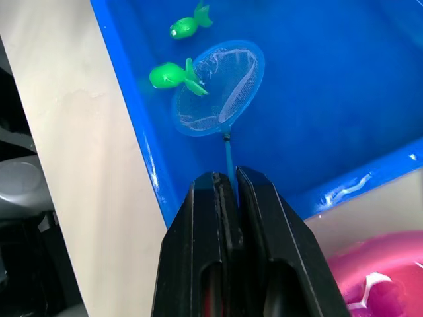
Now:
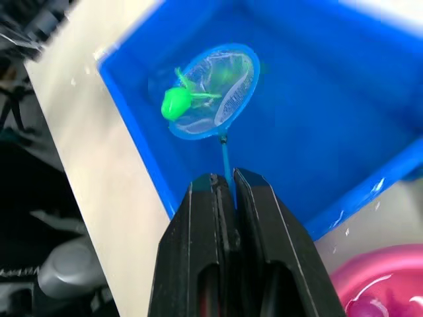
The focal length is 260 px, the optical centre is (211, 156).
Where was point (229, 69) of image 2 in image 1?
moved
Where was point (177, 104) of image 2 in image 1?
moved
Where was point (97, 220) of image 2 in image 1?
[38, 134]
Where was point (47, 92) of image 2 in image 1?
out of view
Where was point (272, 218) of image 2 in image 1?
on the gripper
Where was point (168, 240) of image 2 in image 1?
on the gripper
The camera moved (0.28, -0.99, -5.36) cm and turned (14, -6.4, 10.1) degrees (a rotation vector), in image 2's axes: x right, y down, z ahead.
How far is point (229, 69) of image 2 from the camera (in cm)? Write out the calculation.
In image 1: it moved, so can't triangulate
Estimated depth ≈ 18.1 cm
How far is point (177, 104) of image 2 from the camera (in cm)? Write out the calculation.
In image 1: it moved, so can't triangulate
Estimated depth ≈ 19.1 cm
